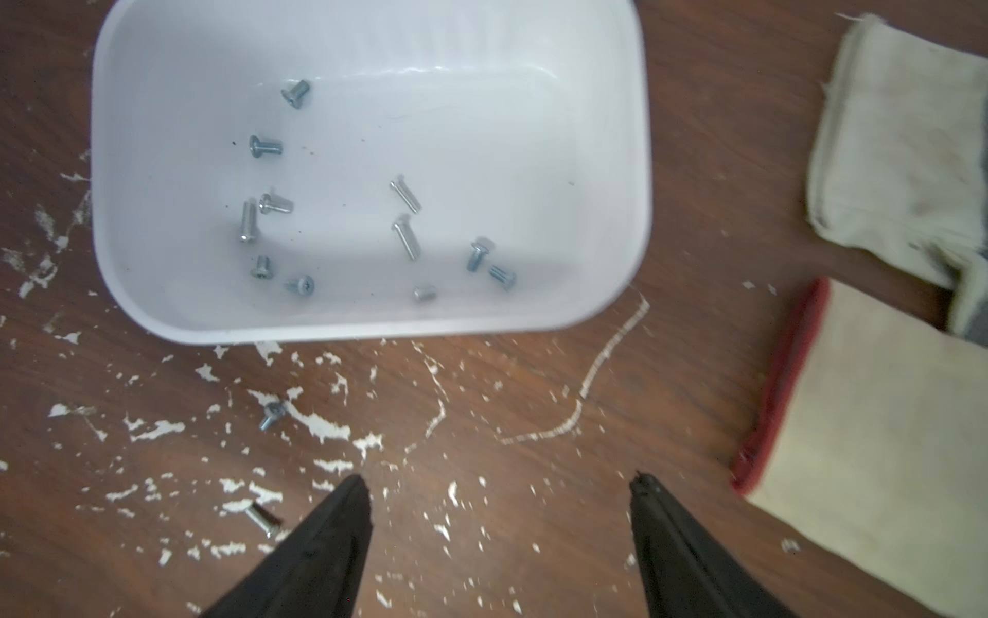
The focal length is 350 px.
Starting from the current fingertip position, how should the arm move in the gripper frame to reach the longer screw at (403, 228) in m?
left 0.059 metres, up 0.030 metres, forward 0.145 metres

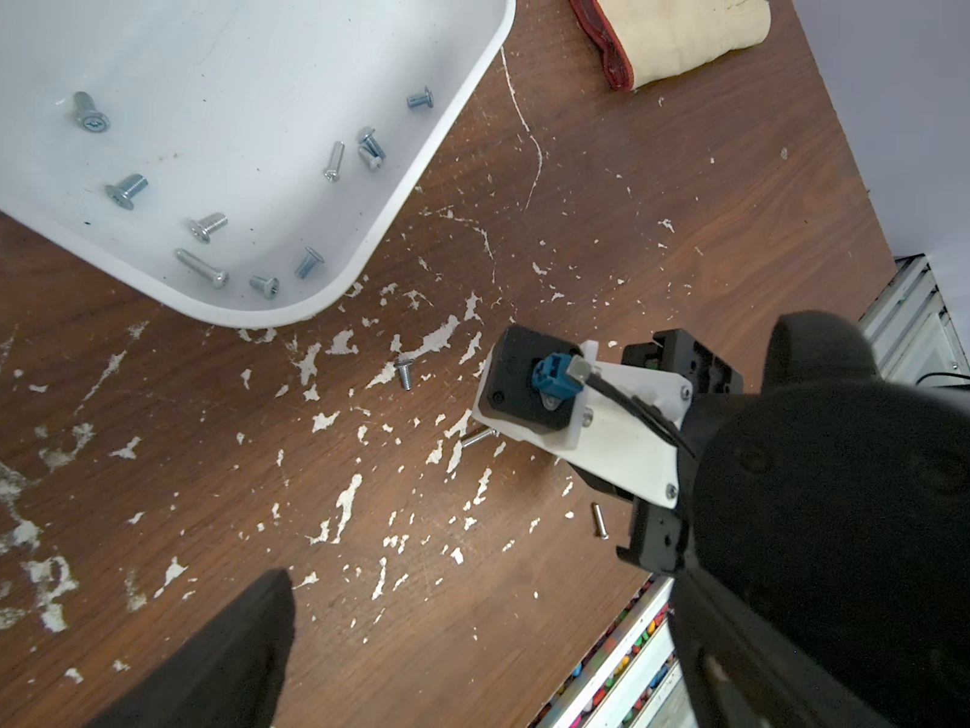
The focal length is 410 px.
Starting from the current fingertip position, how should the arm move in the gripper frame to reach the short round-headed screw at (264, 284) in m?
left 0.109 metres, up 0.026 metres, forward 0.140 metres

